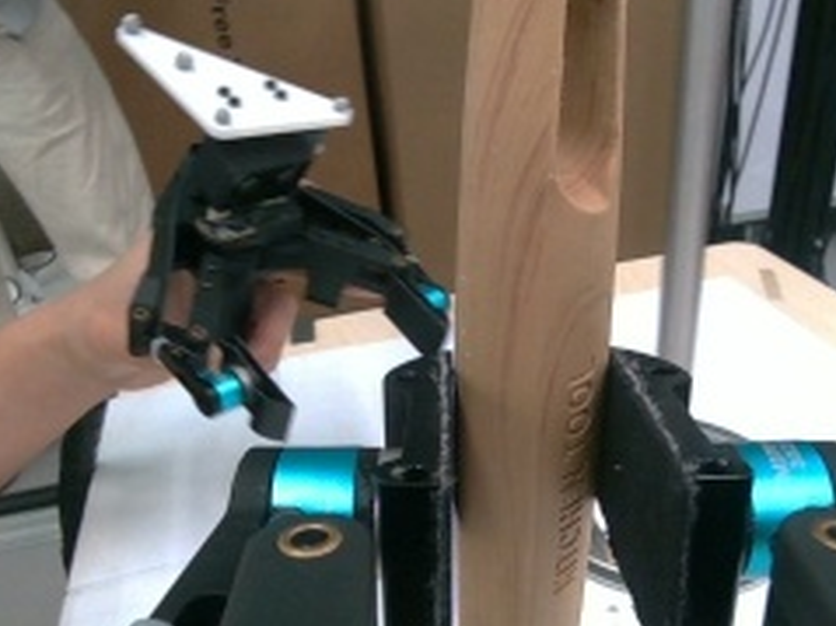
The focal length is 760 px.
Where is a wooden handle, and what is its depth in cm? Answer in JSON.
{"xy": [540, 120], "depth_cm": 8.1}
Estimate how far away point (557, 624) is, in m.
0.12
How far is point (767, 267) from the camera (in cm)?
69.4
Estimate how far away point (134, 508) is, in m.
0.44
